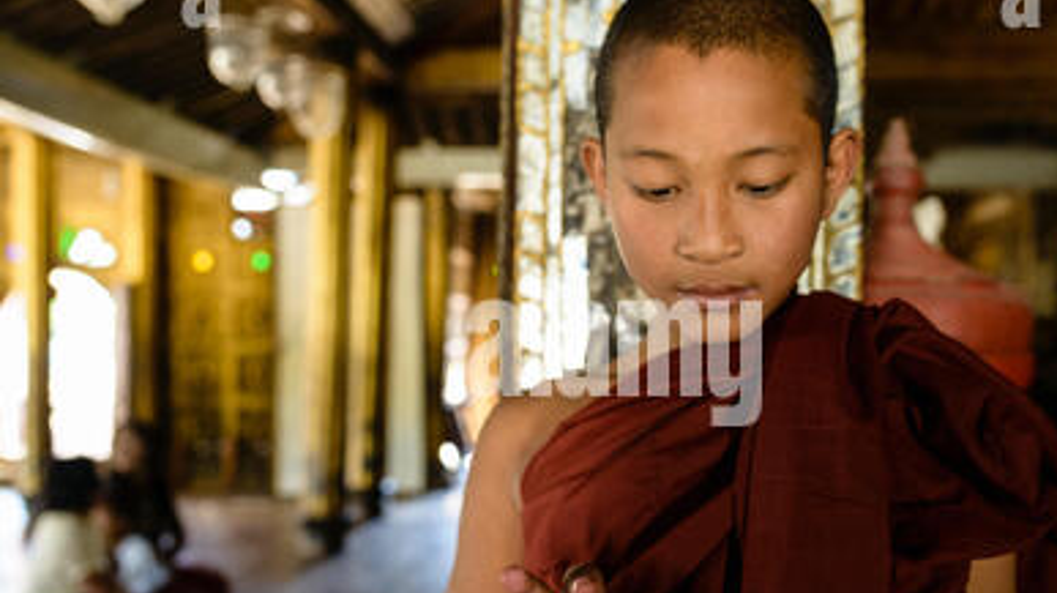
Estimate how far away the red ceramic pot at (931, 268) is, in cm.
128.0
